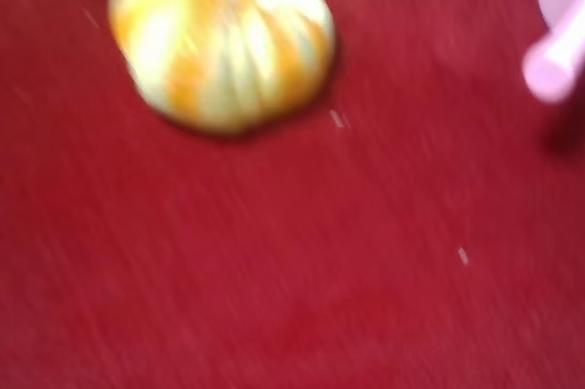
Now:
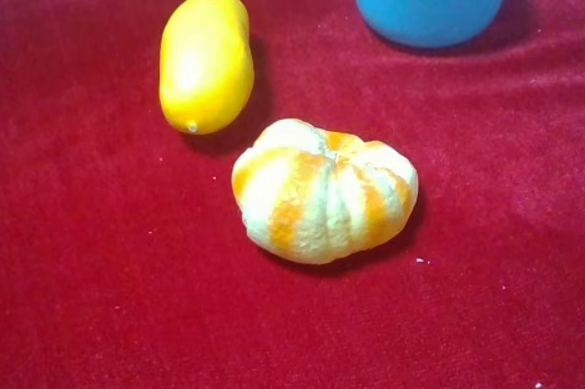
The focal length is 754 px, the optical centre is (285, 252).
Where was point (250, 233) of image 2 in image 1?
[144, 95]
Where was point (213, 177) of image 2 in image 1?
[89, 17]
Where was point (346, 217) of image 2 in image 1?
[255, 75]
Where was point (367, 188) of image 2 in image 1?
[277, 39]
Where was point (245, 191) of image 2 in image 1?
[133, 41]
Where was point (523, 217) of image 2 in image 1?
[449, 65]
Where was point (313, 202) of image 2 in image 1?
[217, 58]
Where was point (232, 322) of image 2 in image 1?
[133, 204]
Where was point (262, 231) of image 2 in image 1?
[159, 94]
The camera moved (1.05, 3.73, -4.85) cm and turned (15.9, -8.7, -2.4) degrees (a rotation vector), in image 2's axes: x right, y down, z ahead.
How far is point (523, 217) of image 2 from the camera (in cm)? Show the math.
In image 1: (449, 65)
Lens distortion: small
With the camera's turn undone = (449, 65) rotated by (-15.9, 8.7, 2.4) degrees = (572, 284)
Disparity in y = 284 - 217 = 67 px
Pixels from centre = 284 - 252 = 32 px
Depth = (focal length × move down - pixels from centre × move ahead) / disparity = (754 × 3.73 - 32 × (-4.85)) / 67 = (2812.42 - (-155.2)) / 67 = 2967.62 / 67 = 44.3 cm
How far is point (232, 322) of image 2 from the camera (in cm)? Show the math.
In image 1: (133, 204)
Lens distortion: small
With the camera's turn undone = (133, 204) rotated by (-15.9, 8.7, 2.4) degrees = (246, 411)
Disparity in y = 411 - 322 = 89 px
Pixels from centre = 411 - 252 = 159 px
Depth = (focal length × move down - pixels from centre × move ahead) / disparity = (754 × 3.73 - 159 × (-4.85)) / 89 = (2812.42 - (-771.15)) / 89 = 3583.57 / 89 = 40.3 cm
